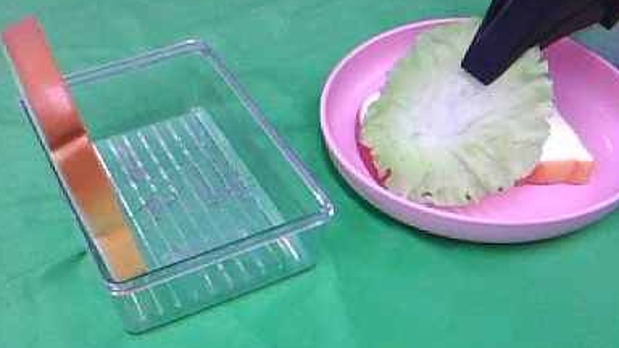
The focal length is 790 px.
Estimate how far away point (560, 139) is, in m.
0.505
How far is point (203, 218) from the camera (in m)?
0.502
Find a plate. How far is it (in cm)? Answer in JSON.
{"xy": [600, 102], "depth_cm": 54.1}
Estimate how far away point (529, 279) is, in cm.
46.4
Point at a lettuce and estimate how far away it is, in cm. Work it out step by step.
Pixel: (453, 137)
Opposite edges: (388, 80), (538, 157)
Span in pixels = √((538 - 388)² + (157 - 80)²) = 169 px
True span ≈ 10.4 cm
Distance from the camera = focal length × true span / span in pixels = 790 × 10.4 / 169 = 48.6 cm
